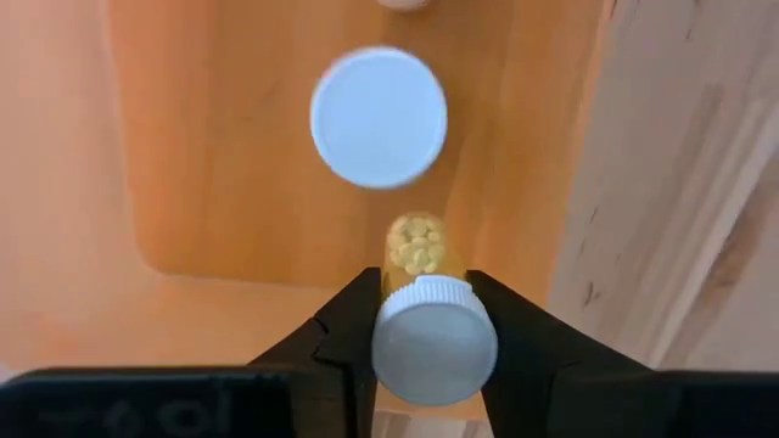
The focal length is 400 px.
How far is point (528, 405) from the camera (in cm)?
7.2
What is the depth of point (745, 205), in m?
0.182
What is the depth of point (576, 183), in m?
0.183
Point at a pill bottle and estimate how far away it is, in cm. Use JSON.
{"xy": [433, 330], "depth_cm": 8.3}
